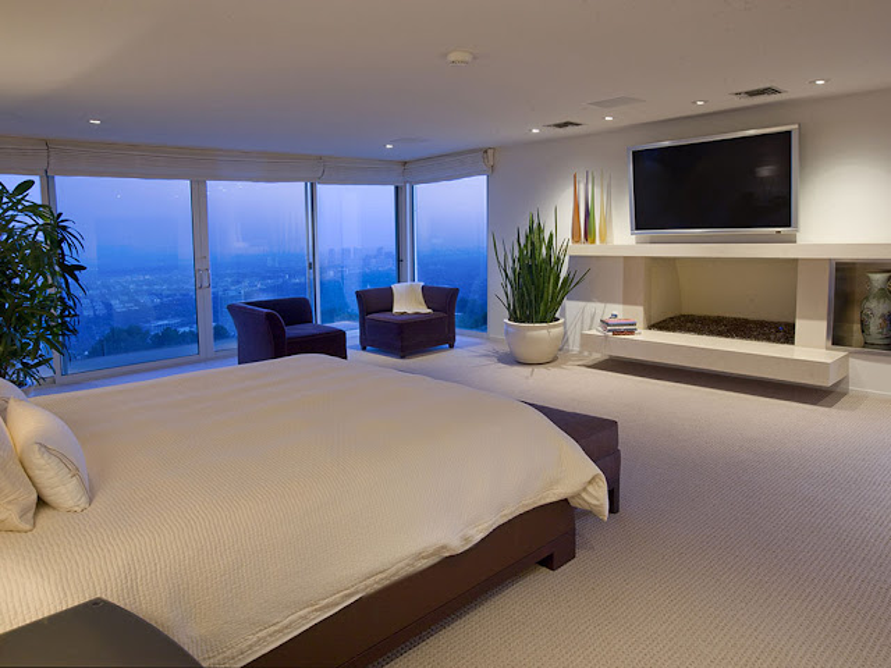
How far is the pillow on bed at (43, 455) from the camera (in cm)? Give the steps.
Edges: (18, 398), (75, 512)
Physical span ≈ 33.0 cm
Apparent span = √((75 − 18)² + (512 − 398)²) = 127 px
Focal length ≈ 650 px
Depth = focal length × physical span ÷ apparent span = 650 × 33.0 ÷ 127 = 168.9 cm
